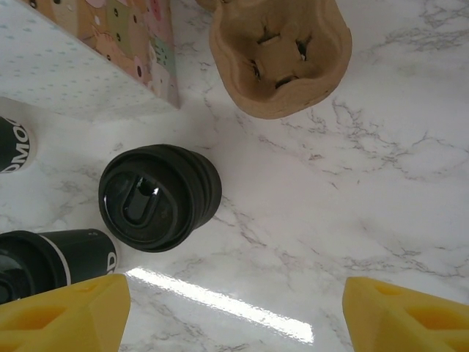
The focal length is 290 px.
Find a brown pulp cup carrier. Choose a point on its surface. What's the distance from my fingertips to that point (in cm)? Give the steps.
Where the fingertips would meet: pixel (236, 289), depth: about 9.3 cm
Brown pulp cup carrier: pixel (282, 51), depth: about 26.9 cm
Ahead = object depth - fingertip depth = 26.9 - 9.3 = 17.6 cm
Right of the fingertips: about 4.4 cm
Down from the fingertips: about -15.5 cm
Total distance = sqrt(ahead^2 + right^2 + down^2) = sqrt(17.6^2 + 4.4^2 + (-15.5)^2) = 23.9 cm
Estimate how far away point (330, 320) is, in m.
0.293
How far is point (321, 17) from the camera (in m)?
0.227
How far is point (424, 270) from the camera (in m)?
0.277
